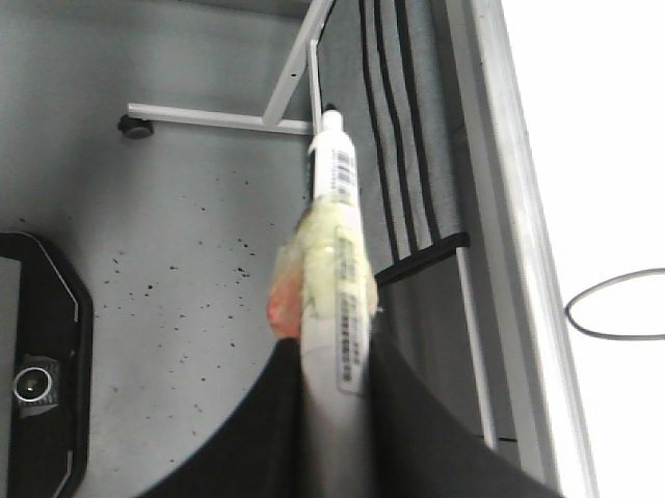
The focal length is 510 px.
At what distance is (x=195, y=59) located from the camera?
1177mm

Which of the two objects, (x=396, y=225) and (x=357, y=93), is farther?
(x=357, y=93)

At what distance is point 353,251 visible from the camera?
0.121 m

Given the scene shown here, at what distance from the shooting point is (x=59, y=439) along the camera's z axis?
0.792 meters

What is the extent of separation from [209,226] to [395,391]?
1.032 meters

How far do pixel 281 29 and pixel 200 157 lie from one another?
0.411 m

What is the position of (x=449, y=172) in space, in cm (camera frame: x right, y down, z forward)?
(9.6, -5.6, 43.5)

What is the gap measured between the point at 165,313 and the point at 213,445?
0.987 m

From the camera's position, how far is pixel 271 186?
3.787 feet

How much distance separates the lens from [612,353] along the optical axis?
271 millimetres

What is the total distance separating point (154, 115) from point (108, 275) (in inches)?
13.13

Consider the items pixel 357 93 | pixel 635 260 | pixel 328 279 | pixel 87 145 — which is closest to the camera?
pixel 328 279

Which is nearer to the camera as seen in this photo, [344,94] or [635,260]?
[635,260]

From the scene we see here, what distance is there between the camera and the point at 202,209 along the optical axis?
1086 mm

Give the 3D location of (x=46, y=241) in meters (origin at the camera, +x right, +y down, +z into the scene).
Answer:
(-0.518, 0.006, 0.916)

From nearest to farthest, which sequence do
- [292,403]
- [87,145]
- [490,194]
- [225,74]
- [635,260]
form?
1. [292,403]
2. [635,260]
3. [490,194]
4. [87,145]
5. [225,74]

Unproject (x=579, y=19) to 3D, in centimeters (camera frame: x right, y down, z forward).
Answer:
(14.6, -13.2, 30.8)

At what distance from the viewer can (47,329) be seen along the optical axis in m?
0.823

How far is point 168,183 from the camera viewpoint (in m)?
1.078

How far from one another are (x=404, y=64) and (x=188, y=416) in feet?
2.517

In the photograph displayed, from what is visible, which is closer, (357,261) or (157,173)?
(357,261)

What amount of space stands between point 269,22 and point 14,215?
72.9 cm

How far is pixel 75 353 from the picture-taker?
857mm
